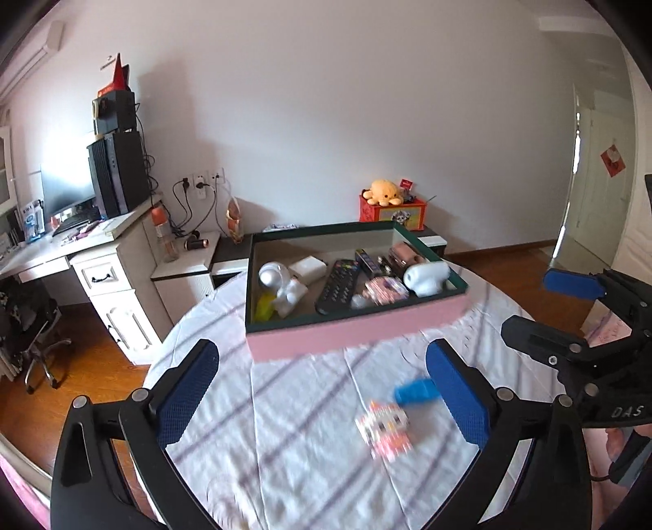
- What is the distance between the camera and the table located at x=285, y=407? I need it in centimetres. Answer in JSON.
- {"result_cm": 22.1}
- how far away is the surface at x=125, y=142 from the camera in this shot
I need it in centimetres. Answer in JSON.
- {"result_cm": 75.3}
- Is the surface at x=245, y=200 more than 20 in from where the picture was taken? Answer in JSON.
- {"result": true}
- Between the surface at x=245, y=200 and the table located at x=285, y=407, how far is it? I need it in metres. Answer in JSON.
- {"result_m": 1.221}
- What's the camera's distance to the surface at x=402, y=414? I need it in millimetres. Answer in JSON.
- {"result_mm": 188}
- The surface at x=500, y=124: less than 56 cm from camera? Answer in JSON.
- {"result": false}
